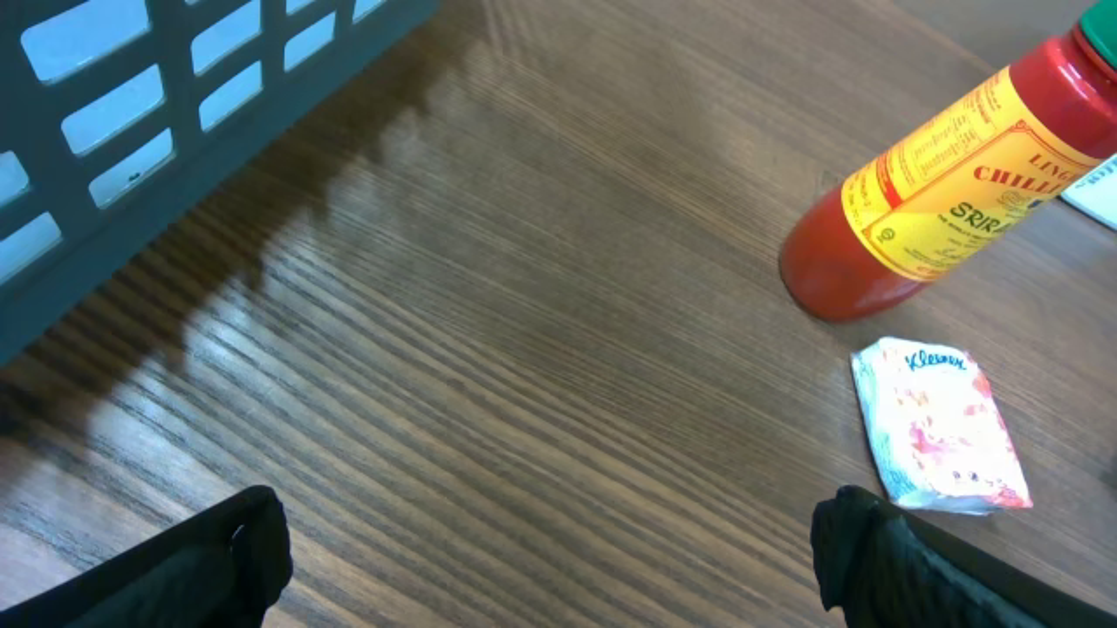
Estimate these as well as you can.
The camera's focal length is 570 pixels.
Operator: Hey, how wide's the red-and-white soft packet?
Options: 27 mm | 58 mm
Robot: 58 mm
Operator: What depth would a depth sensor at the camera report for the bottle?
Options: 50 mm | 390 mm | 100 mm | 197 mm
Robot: 197 mm
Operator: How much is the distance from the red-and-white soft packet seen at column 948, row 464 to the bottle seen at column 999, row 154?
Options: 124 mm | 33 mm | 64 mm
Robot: 124 mm
